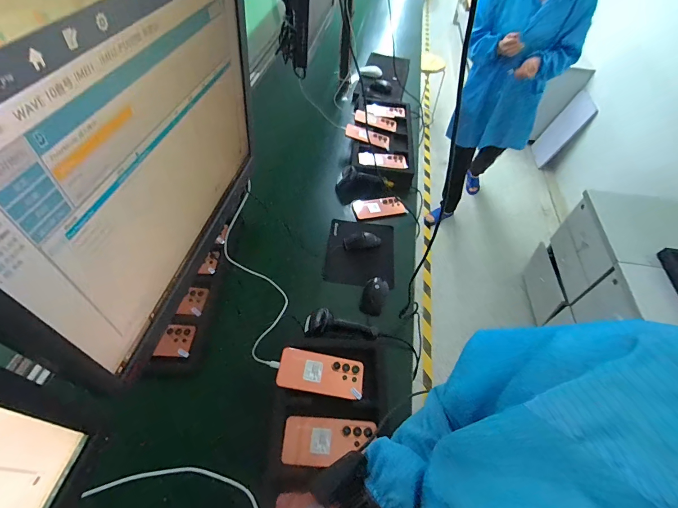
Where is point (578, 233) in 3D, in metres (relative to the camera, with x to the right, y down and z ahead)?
(1.028, -0.088, 1.414)

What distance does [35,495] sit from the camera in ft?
0.734

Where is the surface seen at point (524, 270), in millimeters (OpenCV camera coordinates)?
(957, 85, 1703)

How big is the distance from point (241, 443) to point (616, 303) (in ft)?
4.425

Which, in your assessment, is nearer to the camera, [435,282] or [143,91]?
[143,91]

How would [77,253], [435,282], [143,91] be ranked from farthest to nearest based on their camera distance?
[435,282] > [143,91] > [77,253]

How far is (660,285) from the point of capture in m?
1.133

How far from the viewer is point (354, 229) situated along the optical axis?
1.024 m

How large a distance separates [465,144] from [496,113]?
23.8 centimetres

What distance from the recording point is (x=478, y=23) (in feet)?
4.595

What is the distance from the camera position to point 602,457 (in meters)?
0.177

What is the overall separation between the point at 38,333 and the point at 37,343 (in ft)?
0.035

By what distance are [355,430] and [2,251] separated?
0.592 meters

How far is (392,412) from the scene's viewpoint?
2.112 feet

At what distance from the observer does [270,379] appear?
0.635 meters

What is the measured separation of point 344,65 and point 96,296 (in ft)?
4.945

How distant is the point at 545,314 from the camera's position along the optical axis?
5.154ft

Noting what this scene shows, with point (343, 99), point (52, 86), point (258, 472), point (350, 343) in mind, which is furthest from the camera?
point (343, 99)

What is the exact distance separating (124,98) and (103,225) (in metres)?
0.091

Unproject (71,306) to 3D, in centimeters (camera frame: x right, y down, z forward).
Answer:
(-18.2, 3.6, 22.4)

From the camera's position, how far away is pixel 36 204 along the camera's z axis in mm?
183

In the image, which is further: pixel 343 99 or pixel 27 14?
pixel 343 99

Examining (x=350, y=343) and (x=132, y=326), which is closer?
(x=132, y=326)
